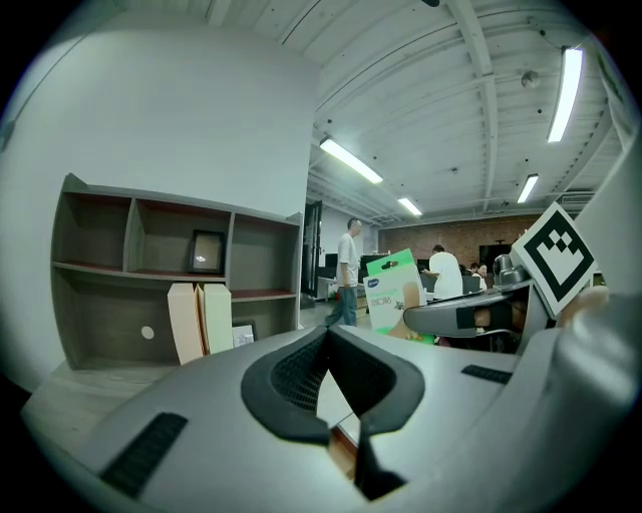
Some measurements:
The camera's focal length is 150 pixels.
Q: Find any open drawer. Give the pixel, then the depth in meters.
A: Not in this picture
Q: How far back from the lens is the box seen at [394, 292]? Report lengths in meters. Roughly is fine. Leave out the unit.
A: 0.2
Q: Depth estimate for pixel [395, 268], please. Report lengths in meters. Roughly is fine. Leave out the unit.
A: 0.2
